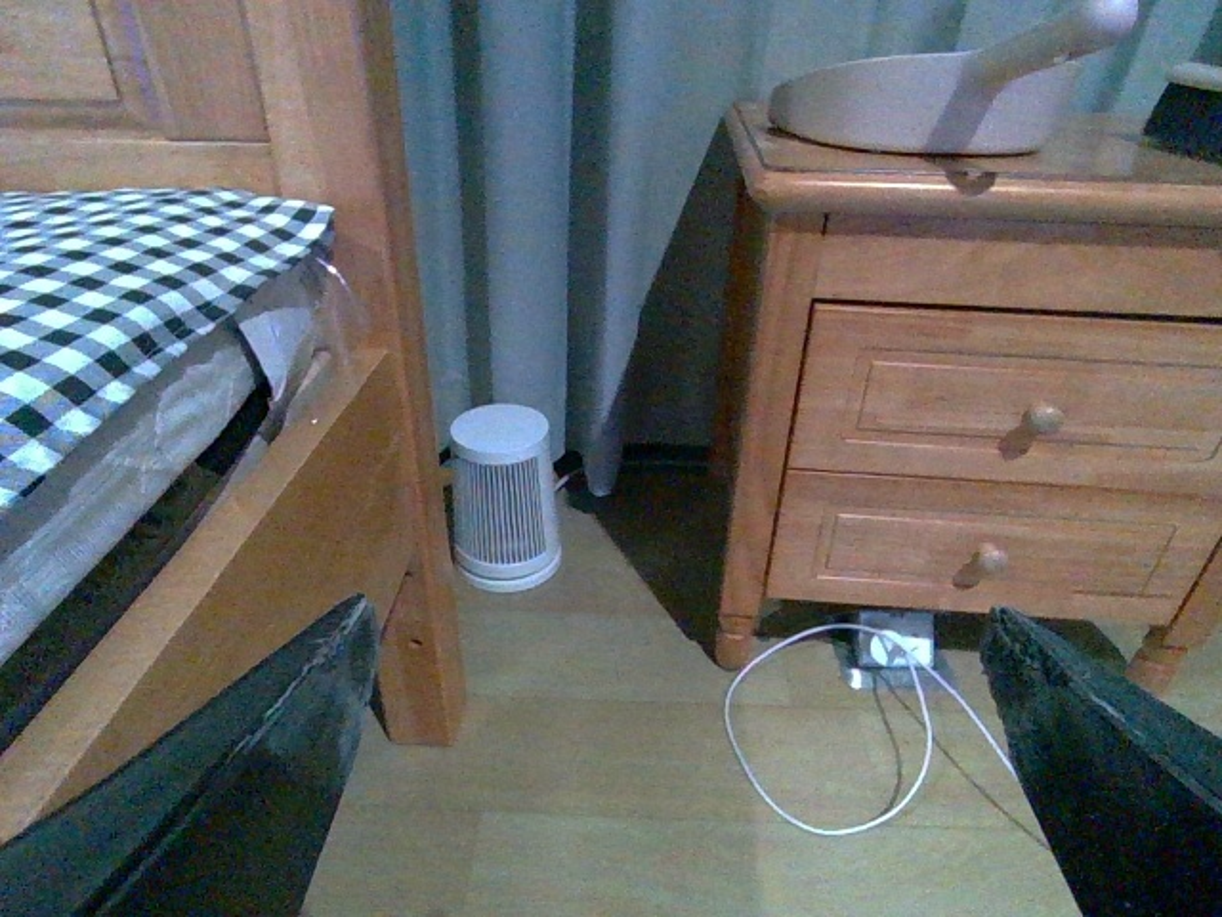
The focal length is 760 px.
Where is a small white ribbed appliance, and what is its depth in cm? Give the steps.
Position in the image: (506, 495)
Opposite edges: (503, 403), (509, 590)
Apparent size = √((509 − 503)² + (590 − 403)²) = 187 px
Real size ≈ 22.6 cm
Depth = focal length × real size / apparent size = 760 × 22.6 / 187 = 91.9 cm
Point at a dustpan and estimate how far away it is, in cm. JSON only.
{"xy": [921, 100], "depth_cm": 53.6}
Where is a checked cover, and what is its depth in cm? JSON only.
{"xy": [134, 287], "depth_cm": 30.5}
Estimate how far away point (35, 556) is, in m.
0.26
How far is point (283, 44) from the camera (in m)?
0.40
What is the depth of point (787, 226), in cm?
53.9
